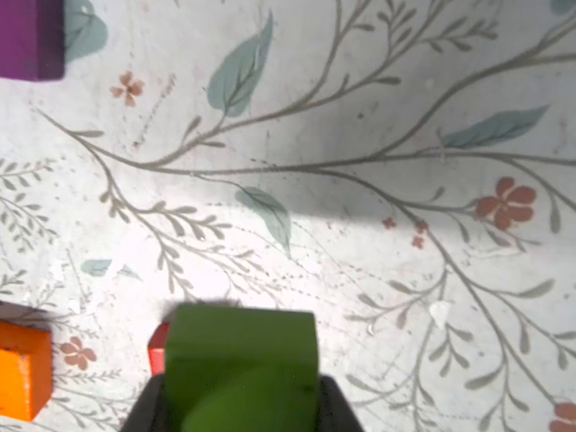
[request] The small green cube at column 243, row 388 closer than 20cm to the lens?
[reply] yes
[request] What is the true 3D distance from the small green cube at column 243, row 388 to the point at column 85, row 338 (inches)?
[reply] 4.3in
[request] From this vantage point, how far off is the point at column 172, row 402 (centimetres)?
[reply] 8.6cm
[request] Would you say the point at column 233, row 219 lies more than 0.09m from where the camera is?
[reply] yes
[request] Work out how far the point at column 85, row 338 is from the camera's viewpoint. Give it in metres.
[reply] 0.164m
